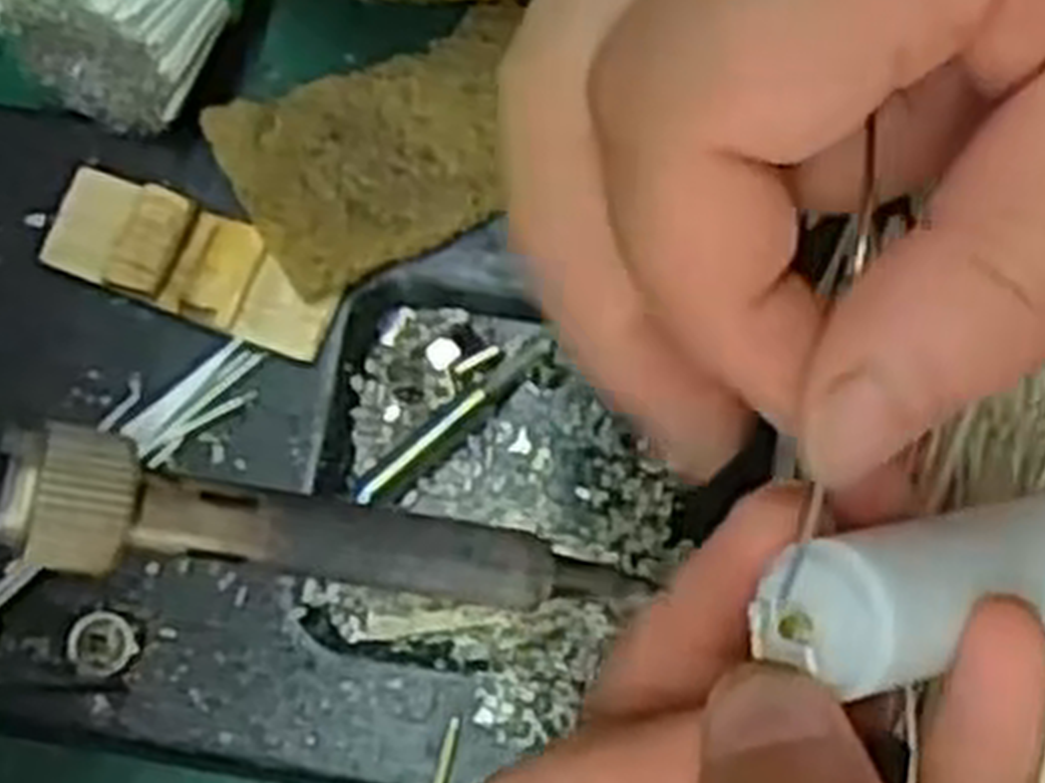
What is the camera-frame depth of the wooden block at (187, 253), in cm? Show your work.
Opposite edges: (57, 208), (335, 315)
True span parallel to the image plane: about 4.9 cm
Apparent span = sqrt((335 - 57)^2 + (315 - 208)^2) = 298 px
Focal length: about 1590 px
Distance from the camera = focal length * true span / apparent span = 1590 * 4.9 / 298 = 26.1 cm
